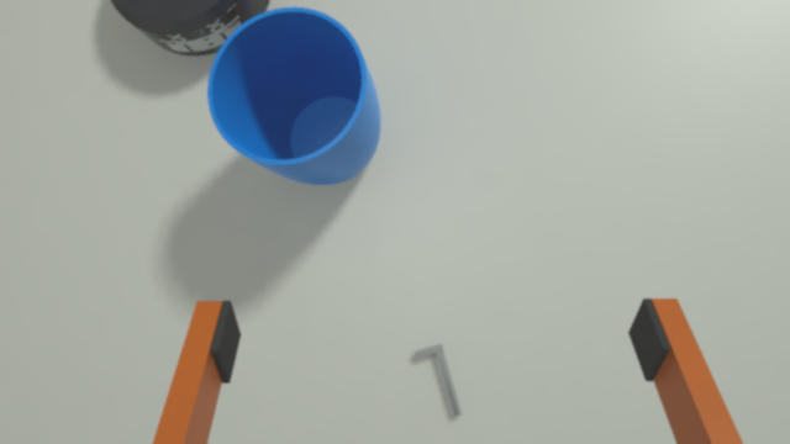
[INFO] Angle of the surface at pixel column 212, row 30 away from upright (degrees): 1
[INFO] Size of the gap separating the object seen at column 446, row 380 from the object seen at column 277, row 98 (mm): 91
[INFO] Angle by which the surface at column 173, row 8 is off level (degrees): 0
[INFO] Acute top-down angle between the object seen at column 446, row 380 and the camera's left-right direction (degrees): 74
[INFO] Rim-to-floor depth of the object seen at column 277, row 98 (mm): 76
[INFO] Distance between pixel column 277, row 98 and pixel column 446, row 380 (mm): 162
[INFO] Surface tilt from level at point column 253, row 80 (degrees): 87
